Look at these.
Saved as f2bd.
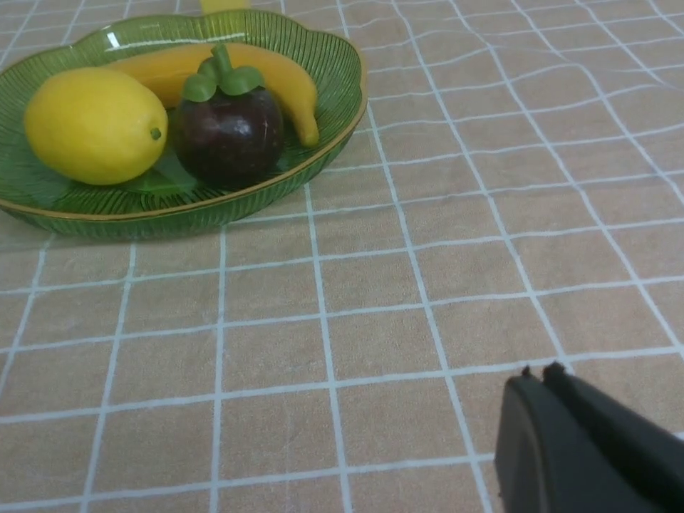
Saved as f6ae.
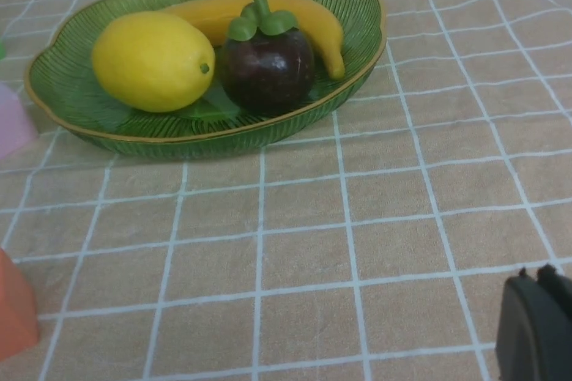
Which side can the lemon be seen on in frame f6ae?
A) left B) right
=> A
